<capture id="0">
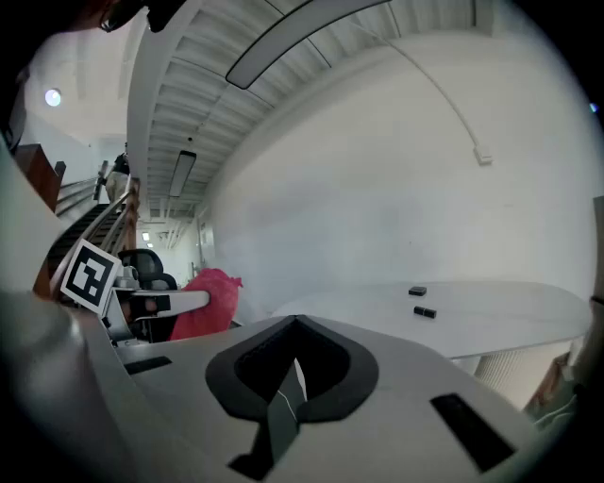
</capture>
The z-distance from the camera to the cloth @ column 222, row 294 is 200 mm.
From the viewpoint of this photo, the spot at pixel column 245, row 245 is 1498 mm away.
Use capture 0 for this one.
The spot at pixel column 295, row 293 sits 1094 mm from the camera.
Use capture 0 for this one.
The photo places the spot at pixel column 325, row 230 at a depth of 891 mm.
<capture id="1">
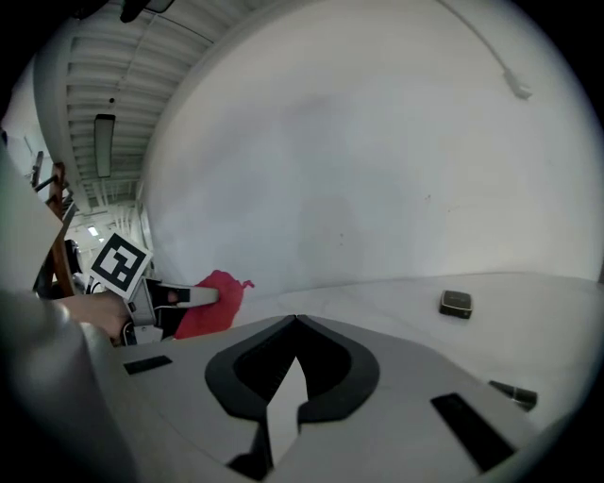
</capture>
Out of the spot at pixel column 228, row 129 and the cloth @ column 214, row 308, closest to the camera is the cloth @ column 214, row 308.
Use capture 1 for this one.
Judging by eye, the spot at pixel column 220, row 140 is 478 mm from the camera.
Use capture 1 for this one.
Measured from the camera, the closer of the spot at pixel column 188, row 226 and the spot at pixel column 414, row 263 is the spot at pixel column 414, row 263.
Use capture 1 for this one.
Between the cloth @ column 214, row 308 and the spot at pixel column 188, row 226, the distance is 788 mm.
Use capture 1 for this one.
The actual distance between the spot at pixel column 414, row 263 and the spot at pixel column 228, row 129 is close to 806 mm.
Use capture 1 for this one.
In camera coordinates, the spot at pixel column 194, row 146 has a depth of 561 mm.
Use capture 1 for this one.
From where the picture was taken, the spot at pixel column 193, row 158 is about 581 mm away.
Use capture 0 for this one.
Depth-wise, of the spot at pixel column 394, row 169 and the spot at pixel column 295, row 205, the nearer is the spot at pixel column 394, row 169.
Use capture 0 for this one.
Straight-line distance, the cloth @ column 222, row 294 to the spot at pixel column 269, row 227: 1053 mm.
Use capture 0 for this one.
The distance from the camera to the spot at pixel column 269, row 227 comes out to 1219 mm.
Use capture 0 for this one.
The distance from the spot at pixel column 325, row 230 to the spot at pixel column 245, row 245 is 975 mm.
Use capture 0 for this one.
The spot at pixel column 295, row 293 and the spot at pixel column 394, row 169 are 1059 mm apart.
